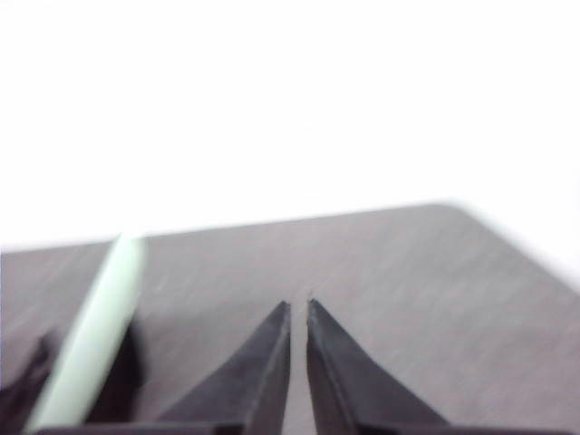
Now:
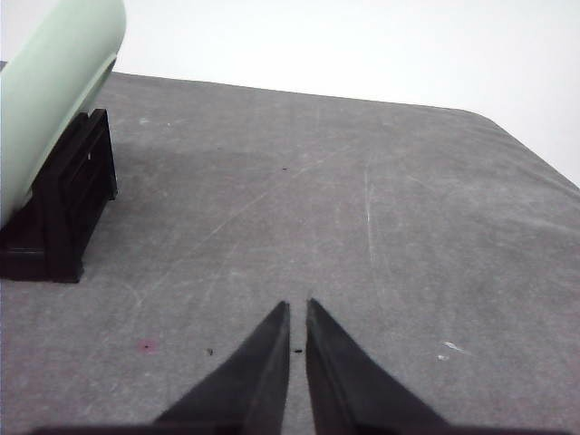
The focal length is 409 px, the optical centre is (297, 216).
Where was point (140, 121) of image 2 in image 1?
[156, 290]
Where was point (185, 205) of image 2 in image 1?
[205, 374]
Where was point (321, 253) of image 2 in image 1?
hidden
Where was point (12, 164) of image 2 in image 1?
[74, 415]
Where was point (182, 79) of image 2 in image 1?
[187, 230]
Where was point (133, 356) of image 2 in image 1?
out of view
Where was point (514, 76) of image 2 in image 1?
[473, 169]
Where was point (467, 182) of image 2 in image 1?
[447, 288]
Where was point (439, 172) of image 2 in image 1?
[422, 282]
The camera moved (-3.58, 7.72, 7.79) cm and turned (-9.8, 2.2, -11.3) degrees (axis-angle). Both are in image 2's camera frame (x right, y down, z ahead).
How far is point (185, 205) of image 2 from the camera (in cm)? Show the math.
Match in image 1: (205, 374)
Lens distortion: small
Without the rotation = (205, 374) rotated by (9.8, -2.2, 11.3) degrees = (171, 278)
Parallax in y = 278 - 205 = 73 px
Pixels from centre = 278 - 216 = 62 px
Depth = (focal length × move down - pixels from centre × move ahead) / parallax = (409 × 7.72 - 62 × 7.79) / 73 = (3157.48 - 482.98) / 73 = 2674.5 / 73 = 36.6 cm
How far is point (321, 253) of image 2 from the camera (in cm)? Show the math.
Match in image 1: hidden, so can't triangulate
Depth by eye ≈ 33.5 cm
